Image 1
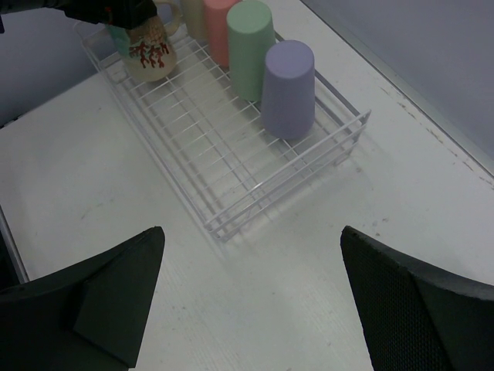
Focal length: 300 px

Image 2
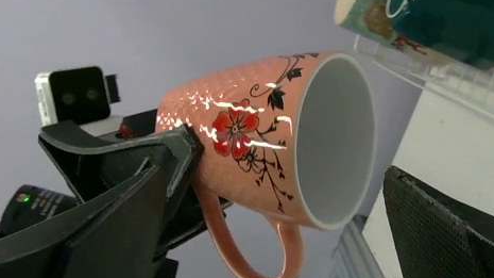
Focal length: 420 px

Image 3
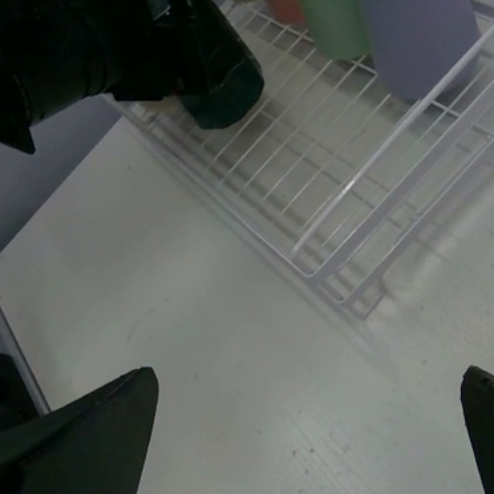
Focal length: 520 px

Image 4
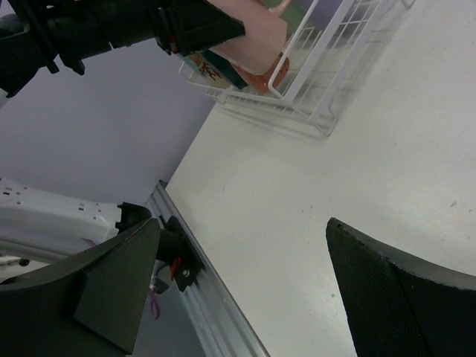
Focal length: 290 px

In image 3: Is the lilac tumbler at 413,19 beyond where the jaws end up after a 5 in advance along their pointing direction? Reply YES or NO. YES.
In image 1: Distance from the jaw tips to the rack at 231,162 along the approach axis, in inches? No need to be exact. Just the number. 11
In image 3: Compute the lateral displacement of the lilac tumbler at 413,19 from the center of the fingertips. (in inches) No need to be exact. right: 3
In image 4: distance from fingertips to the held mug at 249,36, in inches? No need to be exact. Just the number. 11
